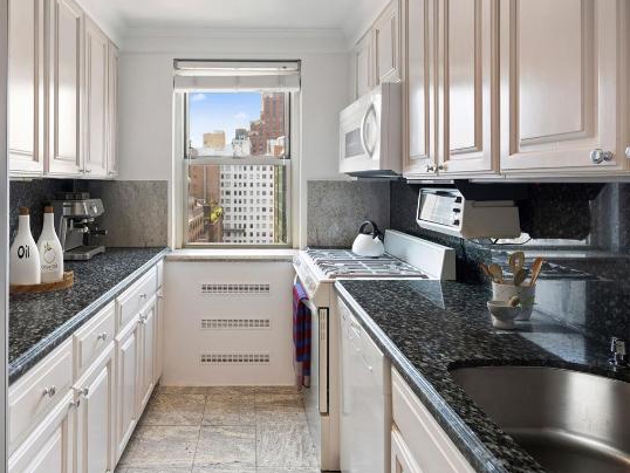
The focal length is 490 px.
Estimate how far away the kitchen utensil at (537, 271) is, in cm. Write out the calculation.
Endpoints: (540, 256), (530, 285)
Actual size ≈ 9.2 cm
Apparent size = √((540 - 530)² + (285 - 256)²) = 31 px
Distance = focal length × actual size / apparent size = 490 × 9.2 / 31 = 145.4 cm
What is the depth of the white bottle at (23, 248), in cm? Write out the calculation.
Endpoints: (24, 209), (24, 287)
Actual size ≈ 30.6 cm
Apparent size = 287 - 209 = 78 px
Distance = focal length × actual size / apparent size = 490 × 30.6 / 78 = 192.2 cm
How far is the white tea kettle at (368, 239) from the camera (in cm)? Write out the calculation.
Endpoints: (368, 220), (368, 257)
Actual size ≈ 23.1 cm
Apparent size = 257 - 220 = 37 px
Distance = focal length × actual size / apparent size = 490 × 23.1 / 37 = 305.9 cm
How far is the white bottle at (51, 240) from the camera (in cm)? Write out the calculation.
Endpoints: (46, 205), (53, 283)
Actual size ≈ 32.8 cm
Apparent size = √((53 - 46)² + (283 - 205)²) = 78 px
Distance = focal length × actual size / apparent size = 490 × 32.8 / 78 = 206.1 cm
